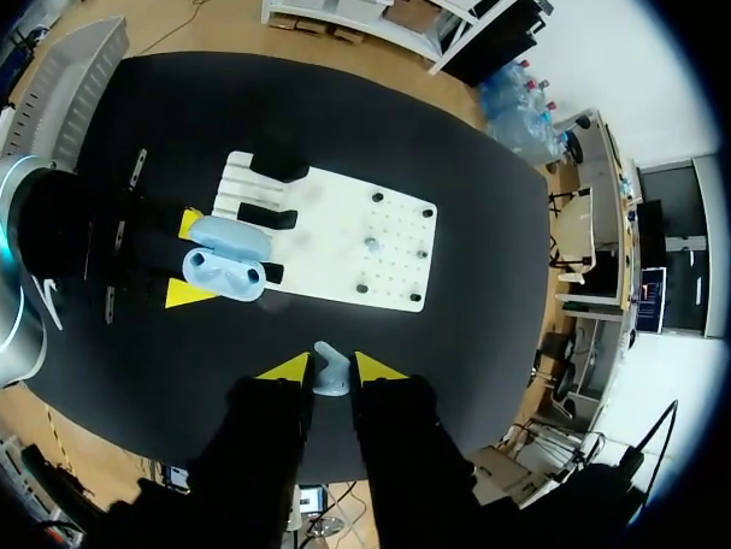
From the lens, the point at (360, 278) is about 32.2cm away.
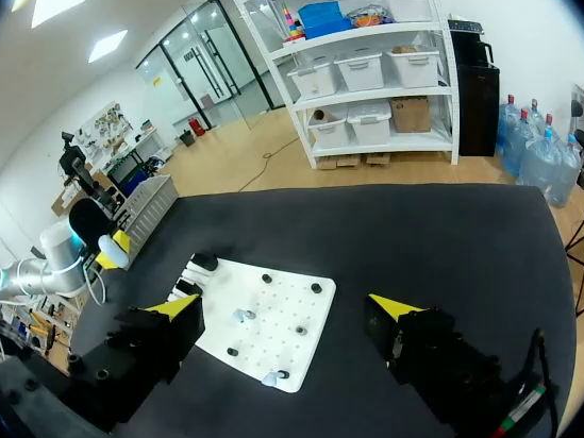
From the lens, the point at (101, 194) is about 171.1cm away.
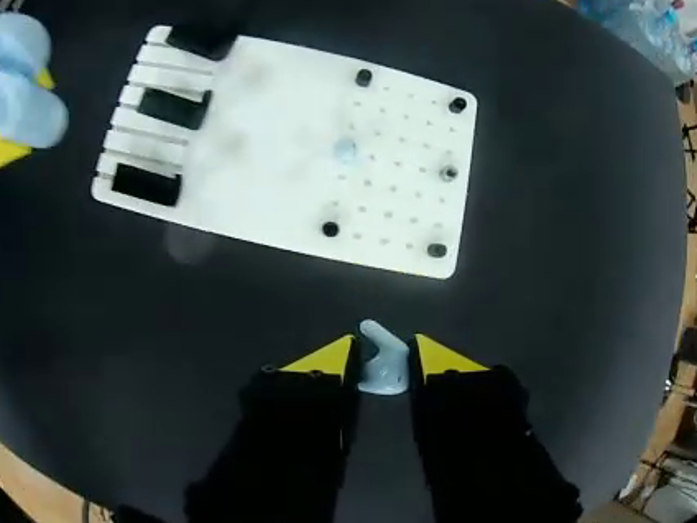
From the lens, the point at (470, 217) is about 26.9cm away.
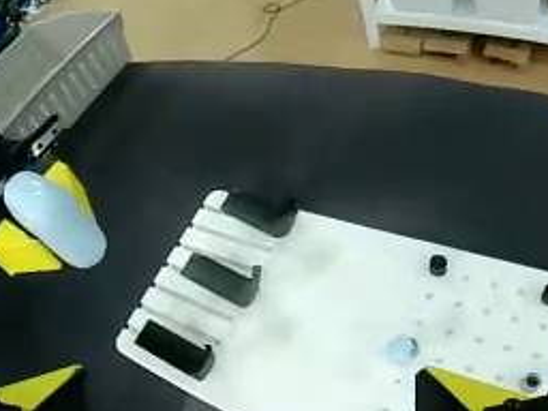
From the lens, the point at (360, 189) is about 35.5cm away.
